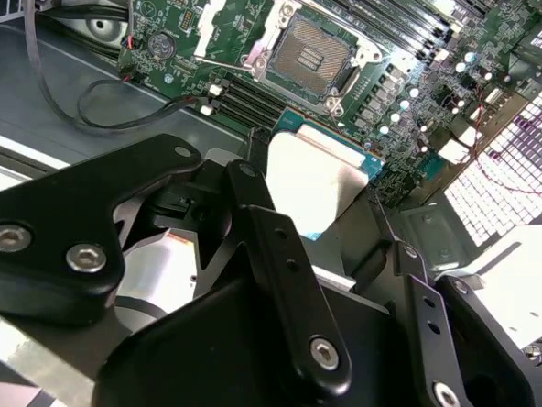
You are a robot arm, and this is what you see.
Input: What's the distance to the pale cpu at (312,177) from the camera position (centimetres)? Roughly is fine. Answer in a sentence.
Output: I'd say 15 centimetres.
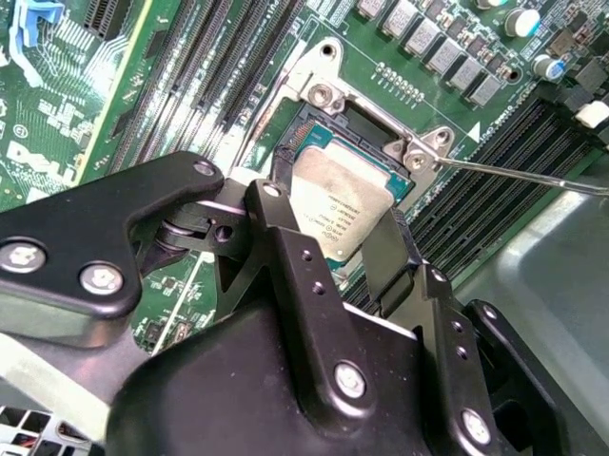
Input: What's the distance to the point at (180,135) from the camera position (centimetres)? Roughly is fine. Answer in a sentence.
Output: I'd say 14 centimetres.
